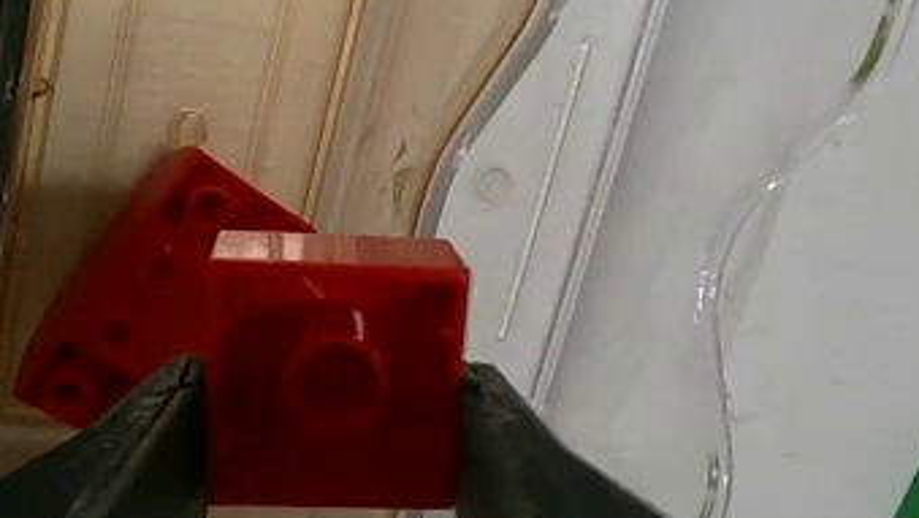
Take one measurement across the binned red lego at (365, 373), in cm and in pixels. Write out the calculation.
Actual size ≈ 3.2 cm
Edges: (206, 365), (461, 378)
Apparent size = √((461 - 206)² + (378 - 365)²) = 255 px
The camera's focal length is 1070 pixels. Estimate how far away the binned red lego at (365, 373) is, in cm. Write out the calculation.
Distance from the camera = focal length × actual size / apparent size = 1070 × 3.2 / 255 = 13.4 cm
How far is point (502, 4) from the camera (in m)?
0.184
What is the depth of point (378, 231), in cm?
24.9
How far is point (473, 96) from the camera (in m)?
0.190
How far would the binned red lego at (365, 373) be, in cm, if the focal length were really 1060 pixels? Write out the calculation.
Distance from the camera = focal length × actual size / apparent size = 1060 × 3.2 / 255 = 13.3 cm
